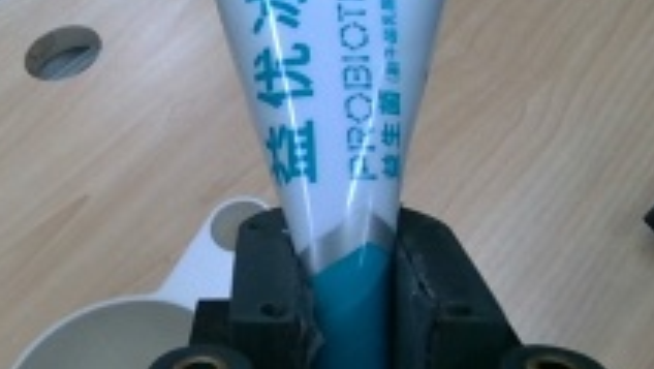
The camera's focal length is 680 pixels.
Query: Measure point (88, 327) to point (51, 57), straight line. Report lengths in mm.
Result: 275 mm
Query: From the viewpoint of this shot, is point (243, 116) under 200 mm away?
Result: No
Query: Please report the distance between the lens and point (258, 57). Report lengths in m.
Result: 0.091 m
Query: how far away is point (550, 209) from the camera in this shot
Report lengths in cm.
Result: 32.5 cm
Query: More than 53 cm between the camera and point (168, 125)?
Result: No
